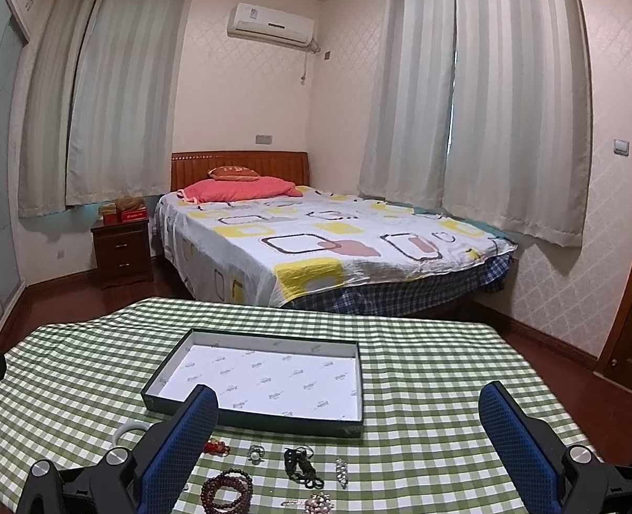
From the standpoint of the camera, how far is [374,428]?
40.3 centimetres

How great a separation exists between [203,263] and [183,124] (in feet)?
5.952

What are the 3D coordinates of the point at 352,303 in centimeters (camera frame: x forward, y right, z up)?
(96.2, 11.1, -14.0)

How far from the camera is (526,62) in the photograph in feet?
4.197

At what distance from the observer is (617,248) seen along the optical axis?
1089 mm

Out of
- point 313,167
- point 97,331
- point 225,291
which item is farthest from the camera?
point 313,167

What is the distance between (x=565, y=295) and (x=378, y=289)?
47.05 inches

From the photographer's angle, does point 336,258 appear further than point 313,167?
No

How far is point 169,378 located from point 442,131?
2017 mm

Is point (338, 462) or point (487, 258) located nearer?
point (338, 462)

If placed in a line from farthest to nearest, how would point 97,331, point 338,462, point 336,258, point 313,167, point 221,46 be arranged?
point 313,167 → point 221,46 → point 336,258 → point 97,331 → point 338,462

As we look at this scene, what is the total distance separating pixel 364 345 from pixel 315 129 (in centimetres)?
288.3

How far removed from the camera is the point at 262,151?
294.9 cm

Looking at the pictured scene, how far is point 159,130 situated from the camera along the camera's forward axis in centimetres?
225.4

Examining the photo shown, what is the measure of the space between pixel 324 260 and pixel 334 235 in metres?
0.353

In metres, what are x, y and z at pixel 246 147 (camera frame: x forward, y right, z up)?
(2.900, -0.674, 1.046)

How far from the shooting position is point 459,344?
2.069ft

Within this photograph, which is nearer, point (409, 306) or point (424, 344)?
point (424, 344)

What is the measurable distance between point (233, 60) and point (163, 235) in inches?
68.23

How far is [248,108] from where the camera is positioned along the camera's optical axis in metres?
2.800

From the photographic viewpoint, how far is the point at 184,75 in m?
2.344

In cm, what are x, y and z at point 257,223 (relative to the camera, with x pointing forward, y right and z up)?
(144.7, -26.6, 15.6)

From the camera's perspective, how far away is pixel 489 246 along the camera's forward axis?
58.18 inches
